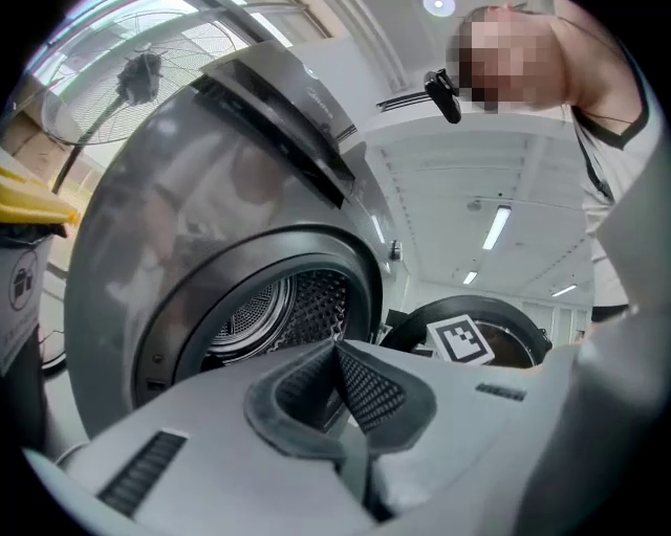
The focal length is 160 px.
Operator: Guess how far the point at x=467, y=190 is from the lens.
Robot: ~178.7 centimetres
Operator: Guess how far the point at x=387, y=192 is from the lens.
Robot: ~228.1 centimetres
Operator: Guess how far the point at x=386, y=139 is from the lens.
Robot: ~142.0 centimetres
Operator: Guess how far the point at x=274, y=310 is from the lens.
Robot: ~69.2 centimetres
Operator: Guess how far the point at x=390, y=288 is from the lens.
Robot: ~44.3 centimetres
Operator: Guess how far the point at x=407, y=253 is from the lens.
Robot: ~398.4 centimetres
